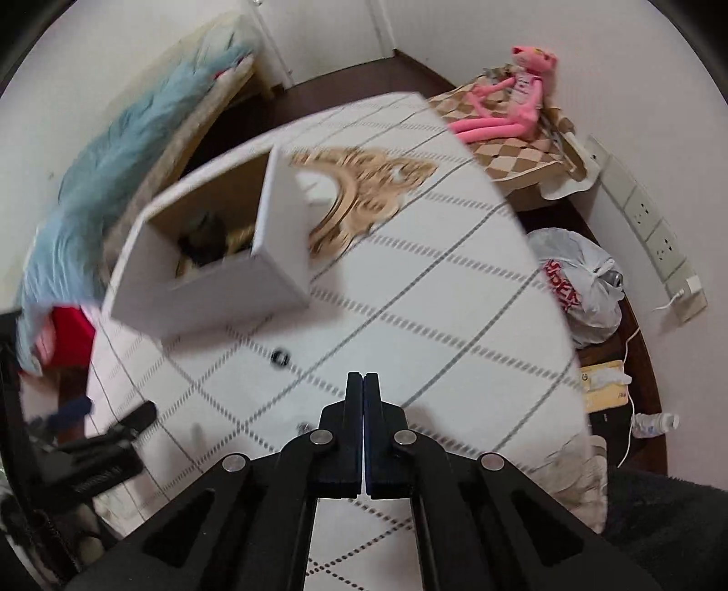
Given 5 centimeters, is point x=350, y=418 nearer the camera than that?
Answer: Nope.
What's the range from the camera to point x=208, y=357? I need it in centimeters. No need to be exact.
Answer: Approx. 21 centimeters.
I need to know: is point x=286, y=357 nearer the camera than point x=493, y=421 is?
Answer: Nope.
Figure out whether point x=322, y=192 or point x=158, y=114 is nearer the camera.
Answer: Point x=322, y=192.
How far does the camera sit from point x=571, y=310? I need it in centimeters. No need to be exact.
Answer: Approx. 41 centimeters.
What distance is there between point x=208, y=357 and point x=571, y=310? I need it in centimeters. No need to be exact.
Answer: Approx. 56 centimeters.
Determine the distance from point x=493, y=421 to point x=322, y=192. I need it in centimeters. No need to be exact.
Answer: Approx. 24 centimeters.
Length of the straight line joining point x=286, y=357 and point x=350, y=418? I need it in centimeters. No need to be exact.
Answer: Approx. 11 centimeters.
